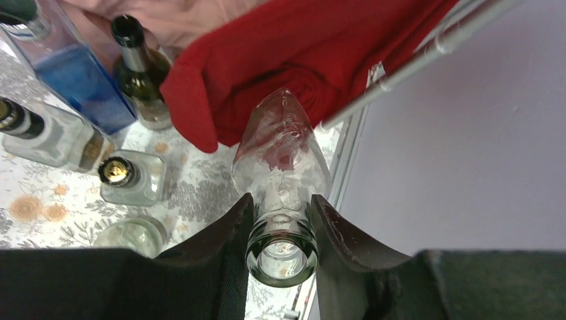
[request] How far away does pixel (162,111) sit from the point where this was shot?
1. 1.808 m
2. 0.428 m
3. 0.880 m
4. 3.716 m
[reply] 2.
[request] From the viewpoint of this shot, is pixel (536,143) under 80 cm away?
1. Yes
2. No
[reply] 1.
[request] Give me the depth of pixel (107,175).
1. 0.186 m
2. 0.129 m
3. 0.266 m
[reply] 3.
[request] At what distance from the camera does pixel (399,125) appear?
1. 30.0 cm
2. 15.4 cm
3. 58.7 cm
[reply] 3.
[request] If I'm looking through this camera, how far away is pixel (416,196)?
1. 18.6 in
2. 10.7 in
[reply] 1.
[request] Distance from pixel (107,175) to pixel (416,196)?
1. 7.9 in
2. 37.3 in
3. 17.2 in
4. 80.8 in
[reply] 3.
